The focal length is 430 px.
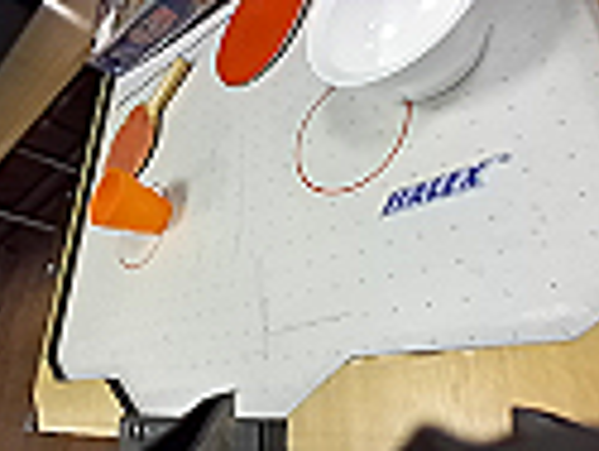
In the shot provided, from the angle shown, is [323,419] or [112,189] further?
[112,189]

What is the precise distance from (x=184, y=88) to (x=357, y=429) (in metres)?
0.539

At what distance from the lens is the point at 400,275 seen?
296mm

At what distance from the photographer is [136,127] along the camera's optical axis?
2.279 ft

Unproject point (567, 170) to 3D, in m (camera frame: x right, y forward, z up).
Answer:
(0.154, 0.246, 0.032)

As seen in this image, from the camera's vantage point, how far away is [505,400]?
0.758 ft

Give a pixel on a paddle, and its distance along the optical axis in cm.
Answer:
[136,127], 69.5 cm

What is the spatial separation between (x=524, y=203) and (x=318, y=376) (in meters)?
0.181

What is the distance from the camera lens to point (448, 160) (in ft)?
0.991

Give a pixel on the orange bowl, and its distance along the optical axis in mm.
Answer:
(256, 35), 539 mm

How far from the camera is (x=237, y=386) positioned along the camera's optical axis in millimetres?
365

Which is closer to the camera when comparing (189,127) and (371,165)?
(371,165)

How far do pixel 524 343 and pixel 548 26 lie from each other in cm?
21.1

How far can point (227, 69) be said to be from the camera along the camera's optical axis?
1.841 ft

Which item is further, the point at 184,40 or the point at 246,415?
the point at 184,40

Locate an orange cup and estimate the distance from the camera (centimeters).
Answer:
[131, 203], 51.7 centimeters

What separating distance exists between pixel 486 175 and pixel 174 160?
1.388 feet

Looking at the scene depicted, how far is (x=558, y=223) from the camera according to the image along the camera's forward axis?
0.240 meters

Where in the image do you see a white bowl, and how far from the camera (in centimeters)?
(390, 40), 36.3 centimeters

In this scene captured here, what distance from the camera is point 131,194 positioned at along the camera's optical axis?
51.7 cm

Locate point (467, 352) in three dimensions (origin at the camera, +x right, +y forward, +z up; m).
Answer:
(0.097, 0.248, -0.073)
